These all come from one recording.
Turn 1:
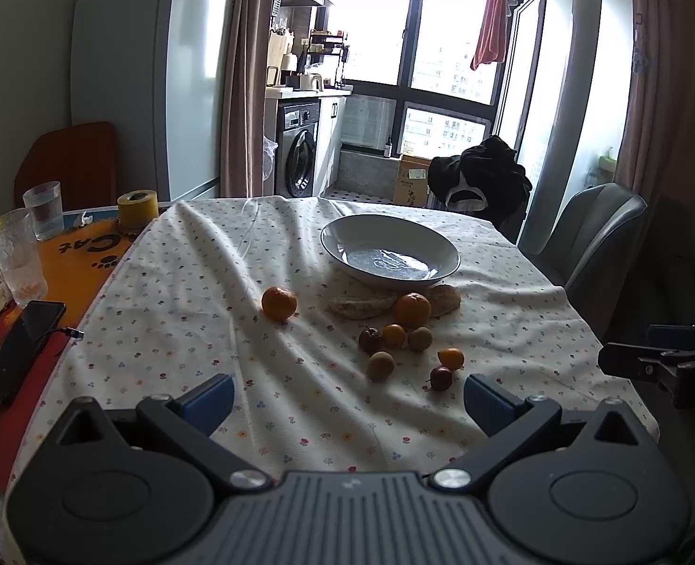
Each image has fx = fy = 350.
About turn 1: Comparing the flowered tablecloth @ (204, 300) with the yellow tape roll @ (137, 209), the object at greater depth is the yellow tape roll.
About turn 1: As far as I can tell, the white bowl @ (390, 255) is 54 centimeters from the camera.
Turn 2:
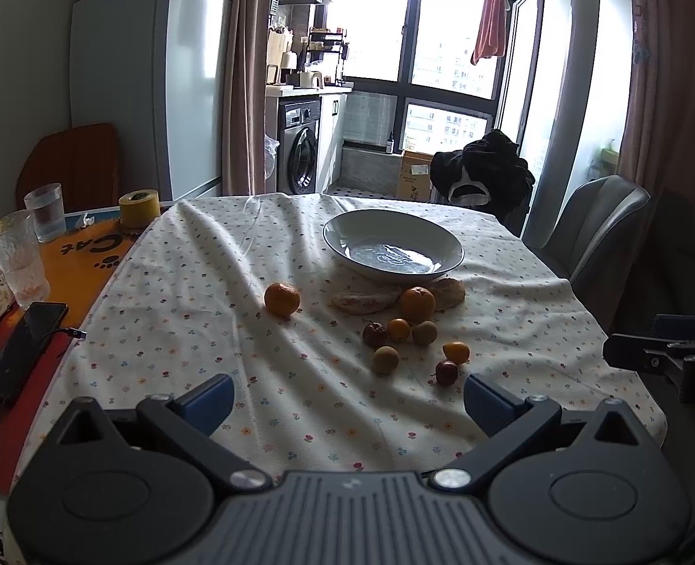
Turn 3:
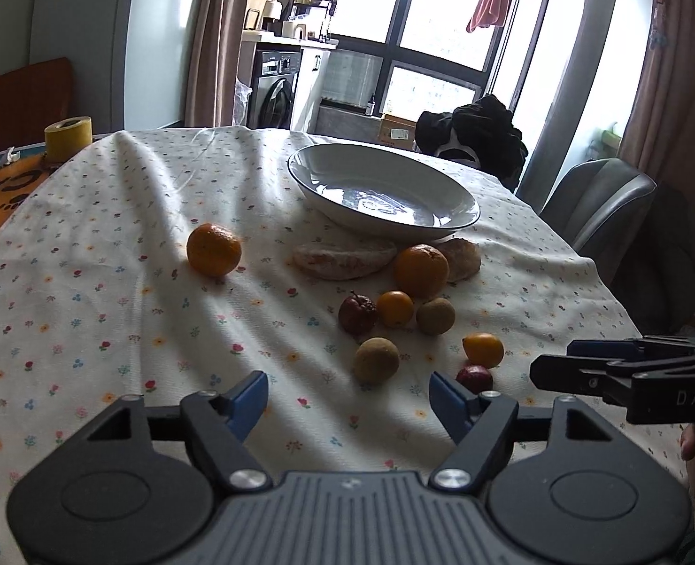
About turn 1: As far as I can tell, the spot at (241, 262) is 48 centimeters from the camera.
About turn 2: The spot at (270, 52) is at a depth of 151 centimeters.
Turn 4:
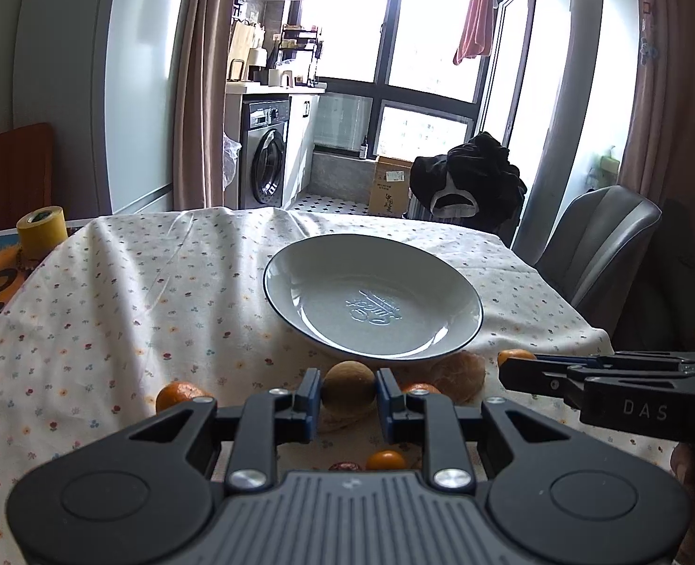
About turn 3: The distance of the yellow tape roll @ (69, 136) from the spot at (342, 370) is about 49 centimeters.
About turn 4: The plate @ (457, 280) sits 36 centimeters from the camera.
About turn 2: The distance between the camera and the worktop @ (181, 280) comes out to 43 centimeters.
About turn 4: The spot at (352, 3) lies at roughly 217 centimeters from the camera.
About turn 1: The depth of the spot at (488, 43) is 170 centimeters.
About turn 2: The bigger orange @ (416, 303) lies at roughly 39 centimeters from the camera.
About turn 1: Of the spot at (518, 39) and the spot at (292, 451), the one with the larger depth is the spot at (518, 39).
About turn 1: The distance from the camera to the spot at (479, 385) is 12 centimeters.
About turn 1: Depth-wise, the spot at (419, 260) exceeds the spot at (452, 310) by 9 centimeters.
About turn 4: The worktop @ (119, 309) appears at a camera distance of 27 centimeters.
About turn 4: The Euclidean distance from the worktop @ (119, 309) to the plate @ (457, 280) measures 34 centimeters.
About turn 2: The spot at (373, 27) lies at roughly 242 centimeters from the camera.
